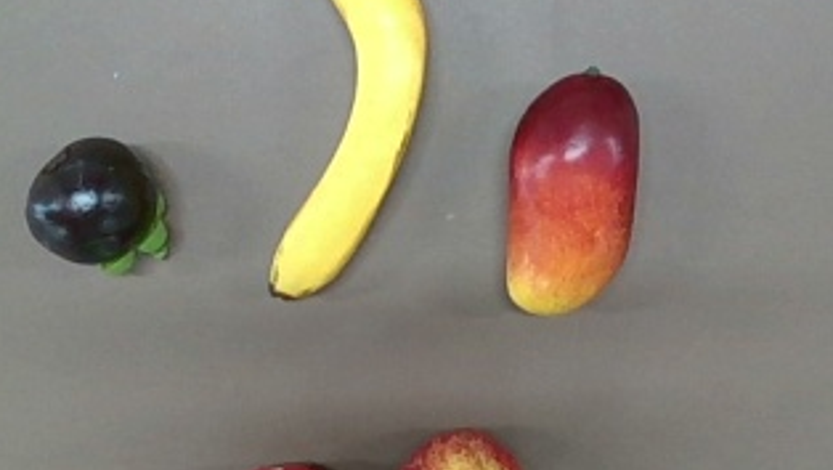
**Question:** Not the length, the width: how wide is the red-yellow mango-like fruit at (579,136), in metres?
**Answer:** 0.059 m.

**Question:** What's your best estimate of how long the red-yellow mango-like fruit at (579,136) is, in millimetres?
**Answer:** 115 mm.

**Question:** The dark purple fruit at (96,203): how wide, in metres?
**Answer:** 0.060 m.

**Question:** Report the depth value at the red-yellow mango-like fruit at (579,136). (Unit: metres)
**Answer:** 0.481 m.

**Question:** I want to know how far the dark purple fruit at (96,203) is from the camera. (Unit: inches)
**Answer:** 19.2 in.

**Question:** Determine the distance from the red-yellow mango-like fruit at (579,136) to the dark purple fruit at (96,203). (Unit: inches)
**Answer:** 9.1 in.

